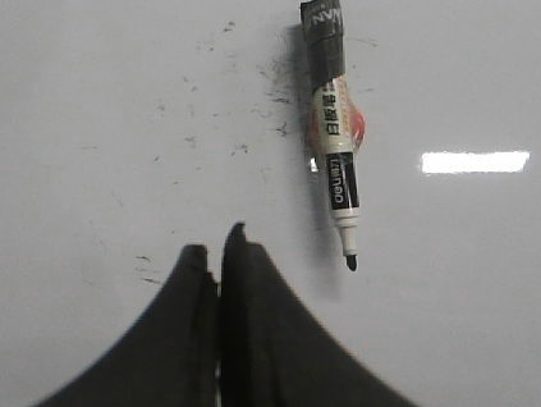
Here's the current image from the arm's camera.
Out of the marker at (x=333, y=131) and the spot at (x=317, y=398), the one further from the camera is the marker at (x=333, y=131).
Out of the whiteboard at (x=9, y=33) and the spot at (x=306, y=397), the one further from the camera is the whiteboard at (x=9, y=33).
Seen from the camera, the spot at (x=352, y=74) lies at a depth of 34.3 centimetres.
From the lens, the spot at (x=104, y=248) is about 34.3 centimetres away.
